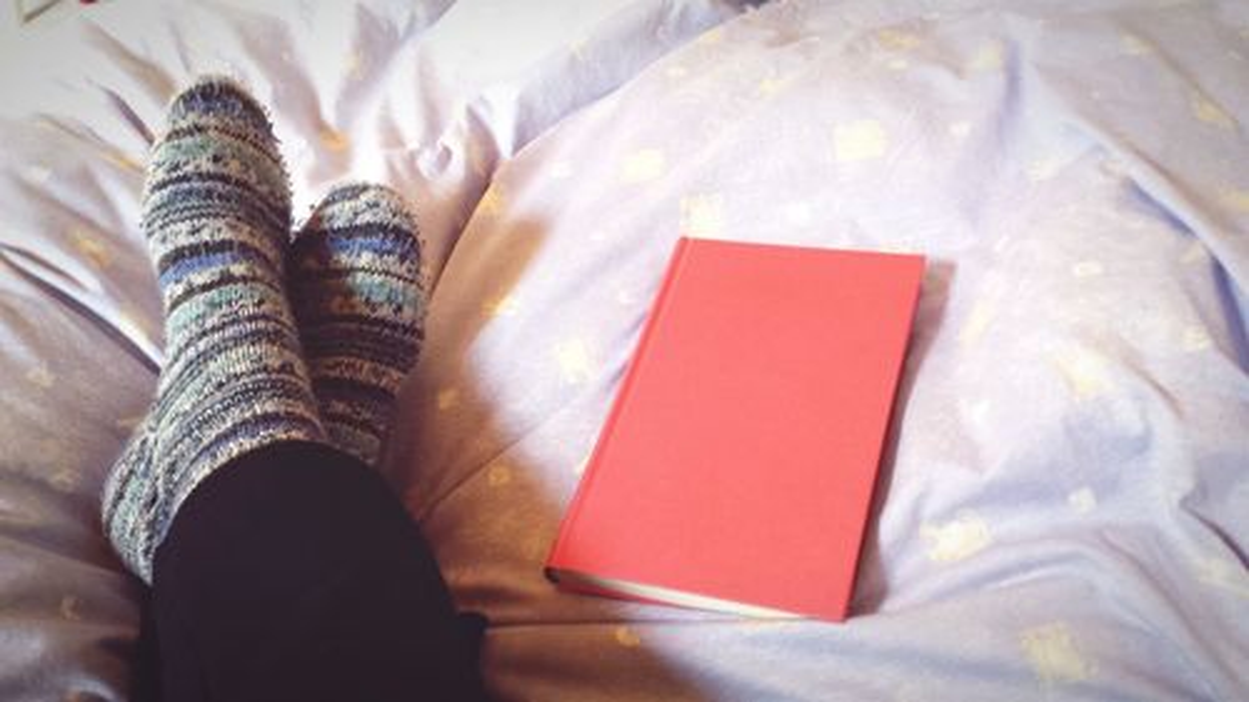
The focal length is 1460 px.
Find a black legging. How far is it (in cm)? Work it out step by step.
Location: (301, 590)
Edges: (156, 568), (483, 620)
Size in pixels = √((483 − 156)² + (620 − 568)²) = 331 px
Real size ≈ 12.9 cm
Depth = focal length × real size ÷ size in pixels = 1460 × 12.9 ÷ 331 = 56.9 cm
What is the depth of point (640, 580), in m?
0.61
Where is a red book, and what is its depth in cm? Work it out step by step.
Location: (748, 433)
Edges: (653, 598), (848, 253)
Size in pixels = √((848 − 653)² + (598 − 253)²) = 396 px
Real size ≈ 17.6 cm
Depth = focal length × real size ÷ size in pixels = 1460 × 17.6 ÷ 396 = 64.9 cm
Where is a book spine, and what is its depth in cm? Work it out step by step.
Location: (618, 403)
Edges: (548, 578), (688, 238)
Size in pixels = √((688 − 548)² + (578 − 238)²) = 368 px
Real size ≈ 18.1 cm
Depth = focal length × real size ÷ size in pixels = 1460 × 18.1 ÷ 368 = 71.8 cm
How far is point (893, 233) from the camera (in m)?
0.71
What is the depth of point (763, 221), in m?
0.74
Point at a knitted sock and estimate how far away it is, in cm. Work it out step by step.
Location: (213, 313)
Edges: (148, 578), (238, 88)
Size in pixels = √((238 − 148)² + (578 − 88)²) = 498 px
Real size ≈ 24.4 cm
Depth = focal length × real size ÷ size in pixels = 1460 × 24.4 ÷ 498 = 71.5 cm
